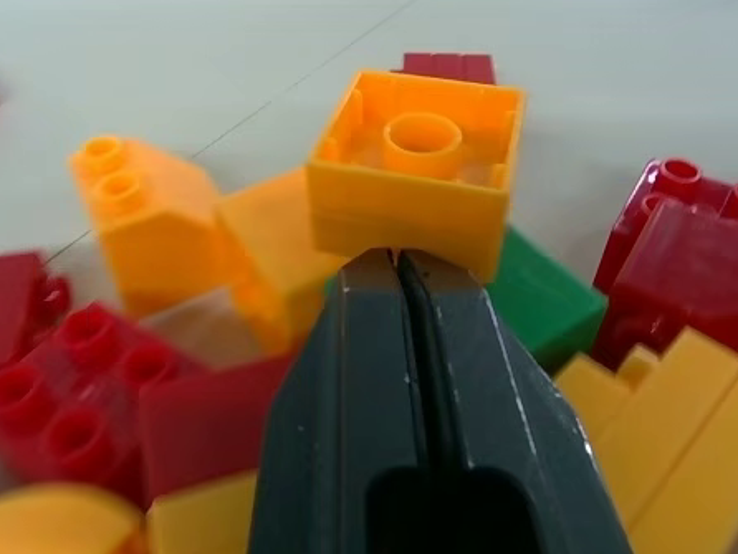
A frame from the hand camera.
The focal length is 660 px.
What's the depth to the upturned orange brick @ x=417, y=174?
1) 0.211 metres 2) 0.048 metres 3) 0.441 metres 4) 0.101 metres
4
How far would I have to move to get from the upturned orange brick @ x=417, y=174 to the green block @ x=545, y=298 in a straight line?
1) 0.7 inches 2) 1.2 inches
2
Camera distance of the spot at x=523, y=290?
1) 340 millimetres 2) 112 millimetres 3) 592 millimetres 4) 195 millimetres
2
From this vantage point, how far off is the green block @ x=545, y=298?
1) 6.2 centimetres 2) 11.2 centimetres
2
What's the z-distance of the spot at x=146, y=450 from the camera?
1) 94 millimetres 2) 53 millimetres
1
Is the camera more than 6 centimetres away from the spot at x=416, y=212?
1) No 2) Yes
2
